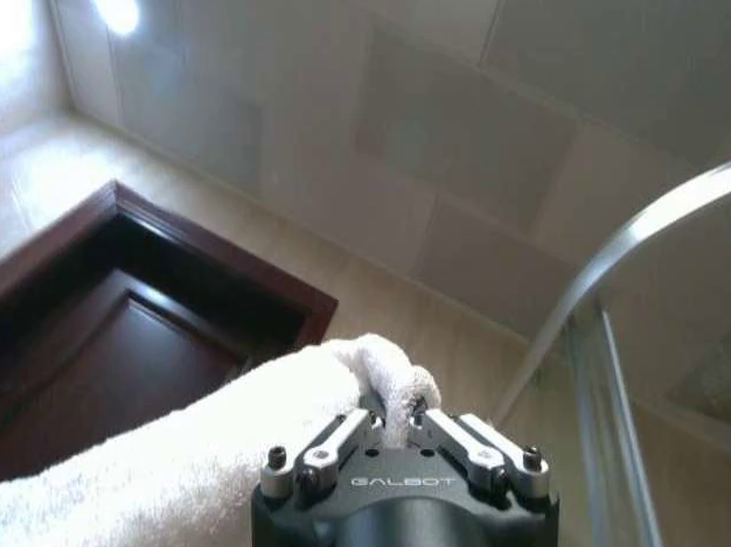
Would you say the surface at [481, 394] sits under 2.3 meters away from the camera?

Yep

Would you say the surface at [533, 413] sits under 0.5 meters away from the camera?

Nope

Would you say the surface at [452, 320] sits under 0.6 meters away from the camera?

Nope

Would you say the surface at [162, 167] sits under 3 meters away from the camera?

Yep

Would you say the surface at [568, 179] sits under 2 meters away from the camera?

Yep

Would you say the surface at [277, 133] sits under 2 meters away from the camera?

Yep

